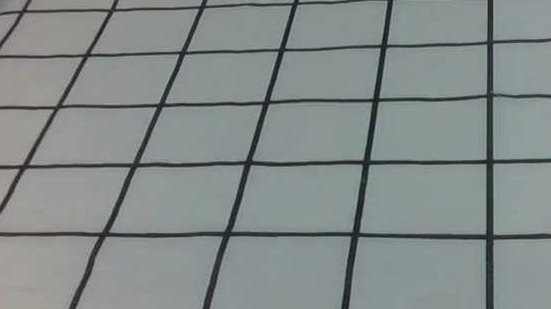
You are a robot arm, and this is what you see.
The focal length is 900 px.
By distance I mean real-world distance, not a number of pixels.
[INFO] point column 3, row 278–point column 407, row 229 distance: 15 centimetres
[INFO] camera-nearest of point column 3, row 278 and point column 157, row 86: Point column 3, row 278
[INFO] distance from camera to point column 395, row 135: 37 centimetres
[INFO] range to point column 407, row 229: 33 centimetres
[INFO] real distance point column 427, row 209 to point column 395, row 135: 5 centimetres
